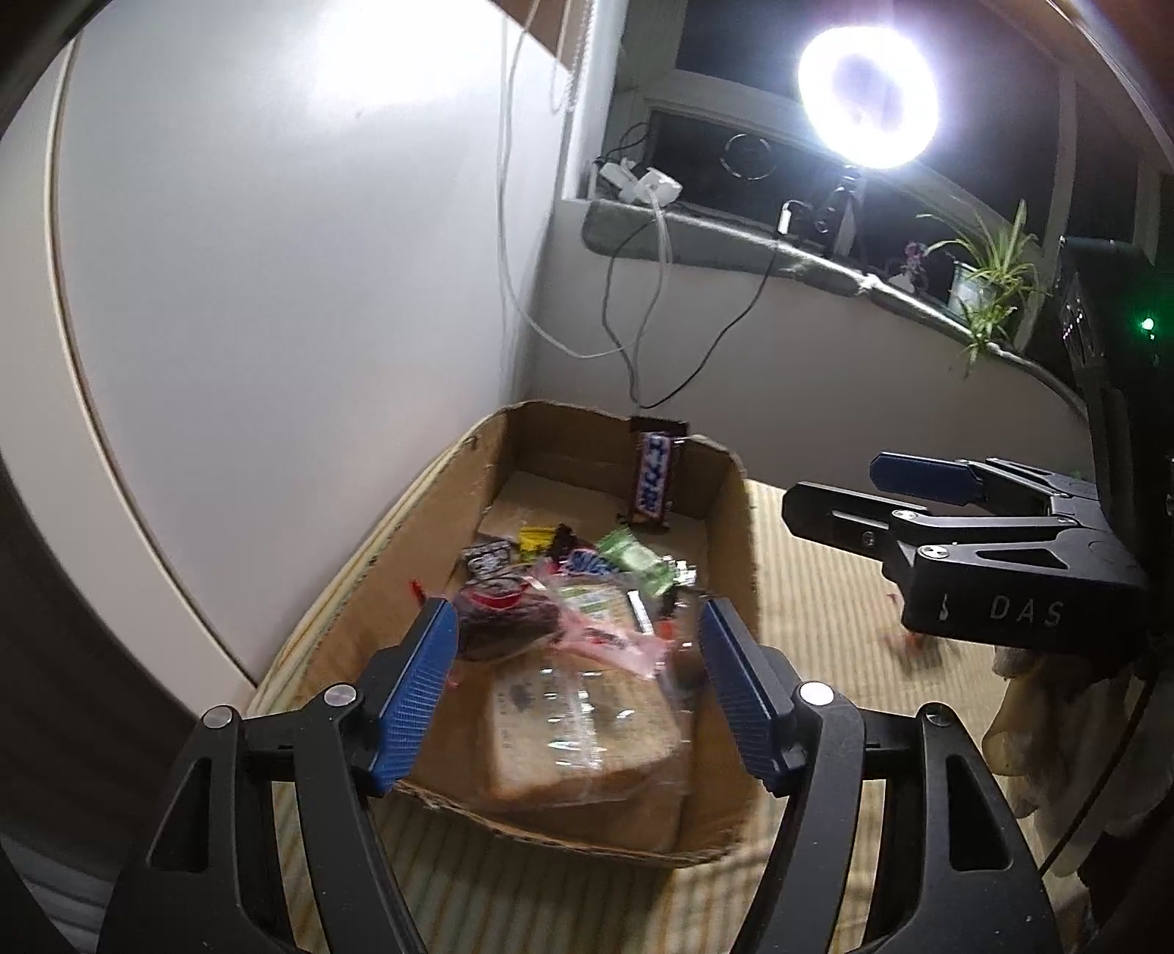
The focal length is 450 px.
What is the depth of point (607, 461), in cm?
33.0
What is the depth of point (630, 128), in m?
0.981
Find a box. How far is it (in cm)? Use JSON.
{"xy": [548, 461], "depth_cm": 33.9}
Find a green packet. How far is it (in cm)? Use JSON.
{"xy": [621, 548], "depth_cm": 25.8}
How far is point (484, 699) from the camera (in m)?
0.171
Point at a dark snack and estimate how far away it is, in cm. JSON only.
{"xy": [658, 439], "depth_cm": 29.5}
